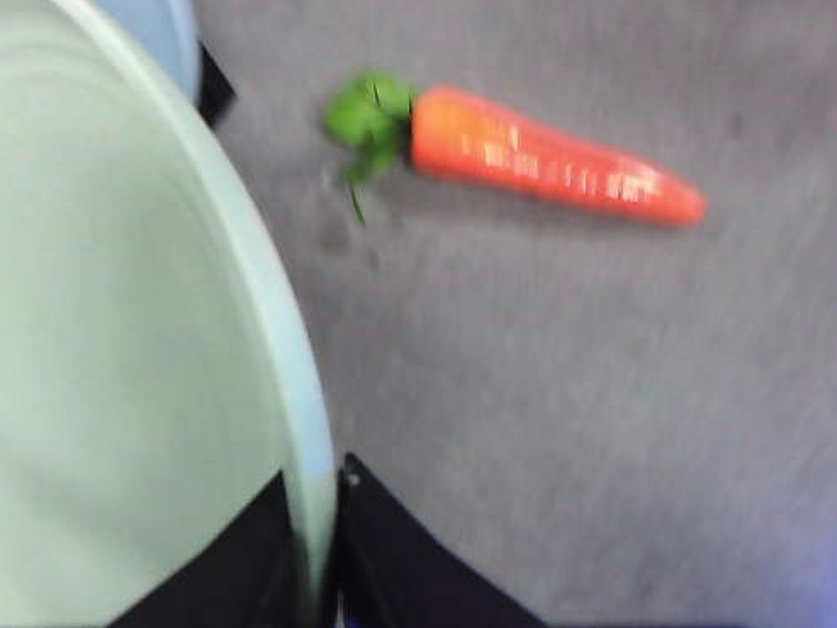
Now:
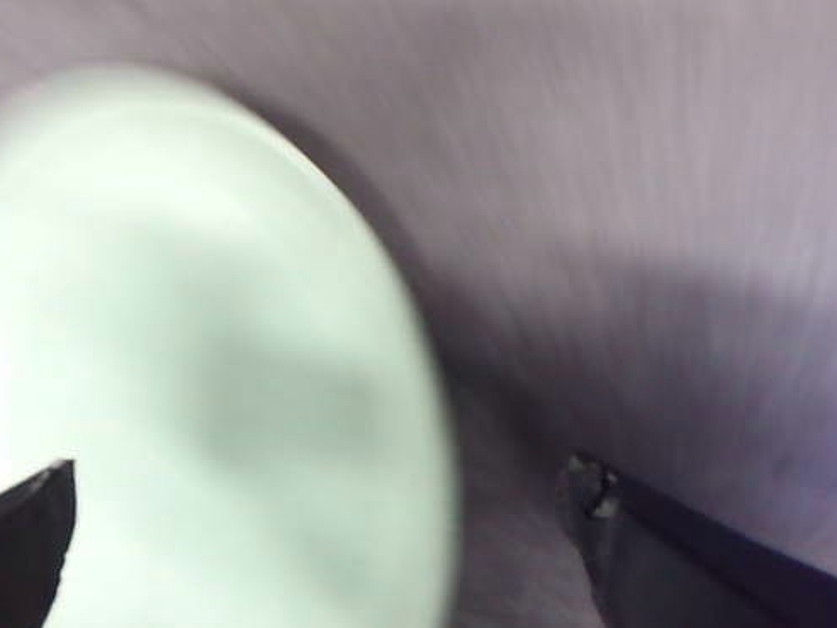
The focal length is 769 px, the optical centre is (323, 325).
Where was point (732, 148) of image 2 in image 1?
[718, 437]
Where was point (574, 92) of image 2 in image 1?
[648, 391]
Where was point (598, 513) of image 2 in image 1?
on the gripper
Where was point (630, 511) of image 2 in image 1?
on the gripper
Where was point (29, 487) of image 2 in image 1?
on the gripper
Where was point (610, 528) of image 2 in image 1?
on the gripper
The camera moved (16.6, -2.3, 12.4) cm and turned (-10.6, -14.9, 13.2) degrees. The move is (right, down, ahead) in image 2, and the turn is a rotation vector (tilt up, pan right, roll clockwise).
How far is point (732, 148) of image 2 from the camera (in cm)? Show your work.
In image 1: (718, 437)
Lens distortion: small
Without the rotation = (718, 437) rotated by (10.6, 14.9, -13.2) degrees = (1019, 164)
Shift in x = 1019 - 732 = 287 px
Pixels from centre = 1019 - 323 = 696 px
Depth = (focal length * move right - pixels from centre * move ahead) / shift = (769 * 16.6 - 696 * 12.4) / 287 = (12765.4 - 8630.4) / 287 = 4135 / 287 = 14.4 cm
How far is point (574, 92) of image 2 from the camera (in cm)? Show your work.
In image 1: (648, 391)
Lens distortion: small
Without the rotation = (648, 391) rotated by (10.6, 14.9, -13.2) degrees = (914, 132)
Shift in x = 914 - 574 = 340 px
Pixels from centre = 914 - 323 = 591 px
Depth = (focal length * move right - pixels from centre * move ahead) / shift = (769 * 16.6 - 591 * 12.4) / 340 = (12765.4 - 7328.4) / 340 = 5437 / 340 = 16.0 cm
